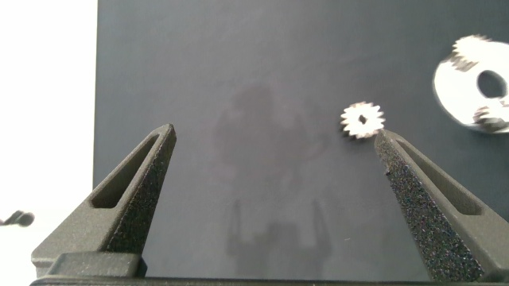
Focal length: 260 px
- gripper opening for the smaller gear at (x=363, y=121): 0.053 meters
